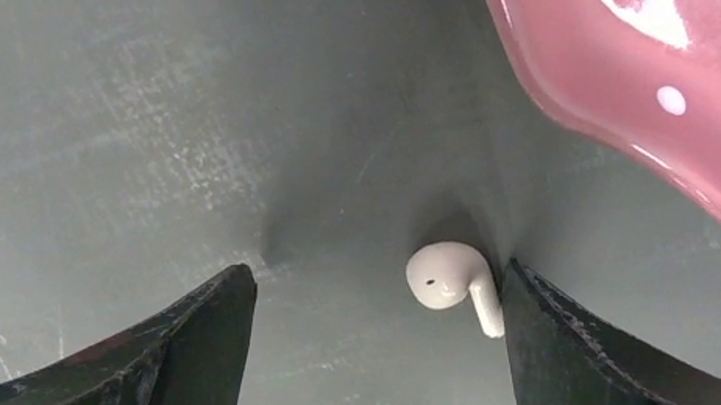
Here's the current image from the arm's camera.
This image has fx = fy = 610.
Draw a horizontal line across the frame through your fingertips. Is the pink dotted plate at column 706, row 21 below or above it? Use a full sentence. The pink dotted plate at column 706, row 21 appears above the fingertips in the frame.
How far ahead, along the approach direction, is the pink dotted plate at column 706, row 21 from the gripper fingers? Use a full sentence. Projected onto the approach axis, the distance from the fingertips to the pink dotted plate comes to 1.5 cm.
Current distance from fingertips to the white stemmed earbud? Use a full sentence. The white stemmed earbud is located 1.9 cm from the end effector's fingertips.
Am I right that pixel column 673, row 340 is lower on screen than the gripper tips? Yes.
